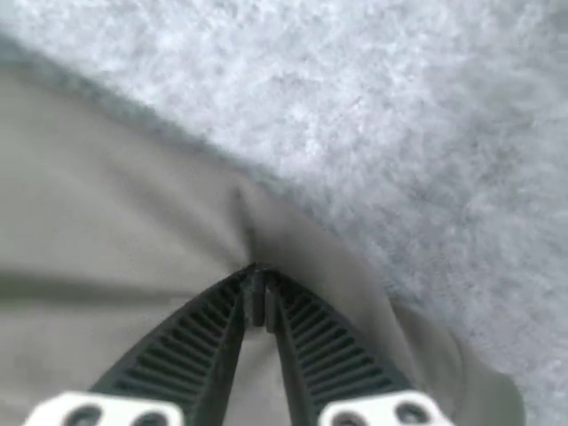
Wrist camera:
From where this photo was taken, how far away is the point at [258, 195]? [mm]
111 mm

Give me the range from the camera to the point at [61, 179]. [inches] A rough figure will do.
4 in

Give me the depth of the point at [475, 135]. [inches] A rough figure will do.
4 in

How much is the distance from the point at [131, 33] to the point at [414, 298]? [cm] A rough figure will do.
11 cm

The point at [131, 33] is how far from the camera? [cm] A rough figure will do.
10 cm

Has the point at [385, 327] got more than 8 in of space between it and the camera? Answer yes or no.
No

